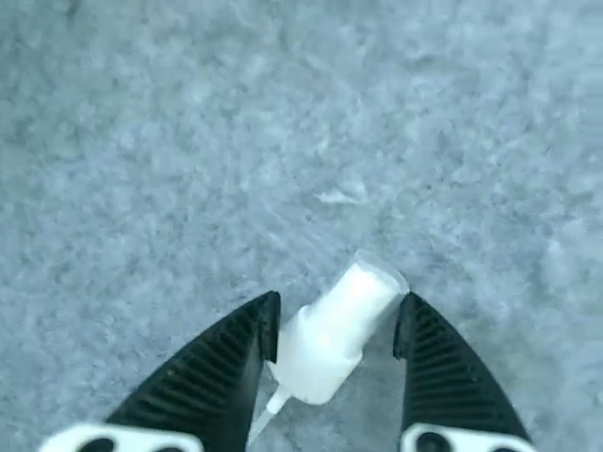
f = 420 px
<question>Is the point at [443, 307] less than 90 mm out from the lens?</question>
<answer>no</answer>
<question>Which sits in front relative to the camera, the point at [147, 399] or the point at [583, 398]?</question>
<answer>the point at [147, 399]</answer>
<question>At what distance from the camera does the point at [193, 349] appear?</question>
<answer>98 mm</answer>
<question>How far is the point at [443, 307] to the point at [147, 399]?</question>
<answer>79 mm</answer>
<question>How much distance separates the camera from the point at [286, 112]?</question>
<answer>106 mm</answer>
<question>How far into the scene is the point at [578, 292], counting from the camera?</question>
<answer>115 mm</answer>
<question>Quick one: depth of the point at [176, 250]?</question>
<answer>123 mm</answer>
